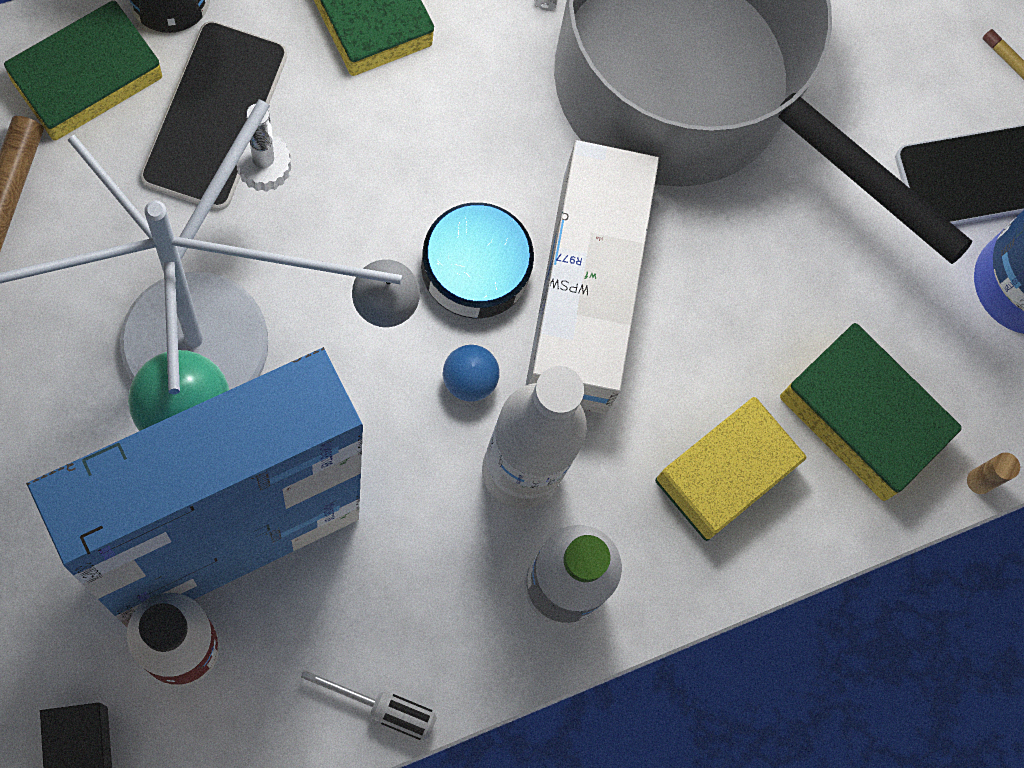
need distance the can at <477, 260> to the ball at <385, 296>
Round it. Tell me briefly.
Straight line: 24 centimeters.
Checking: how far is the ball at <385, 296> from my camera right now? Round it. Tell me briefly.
Its depth is about 101 centimeters.
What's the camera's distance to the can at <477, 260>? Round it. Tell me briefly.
It's about 124 centimeters away.
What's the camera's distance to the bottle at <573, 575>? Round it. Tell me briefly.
Approximately 109 centimeters.
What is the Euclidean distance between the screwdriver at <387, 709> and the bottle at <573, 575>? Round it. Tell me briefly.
Around 18 centimeters, point to point.
